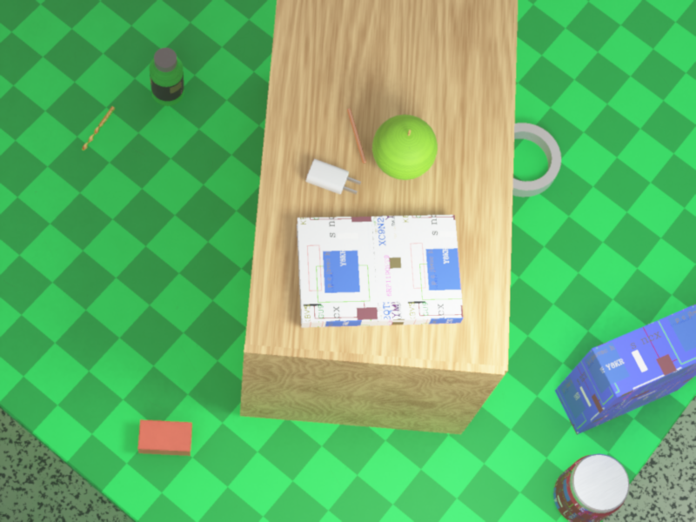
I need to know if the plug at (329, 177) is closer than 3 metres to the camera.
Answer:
Yep
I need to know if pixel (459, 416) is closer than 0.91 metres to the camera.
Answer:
Nope
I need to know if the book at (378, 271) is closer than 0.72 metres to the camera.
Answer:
Nope
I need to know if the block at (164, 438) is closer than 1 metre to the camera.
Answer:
Nope
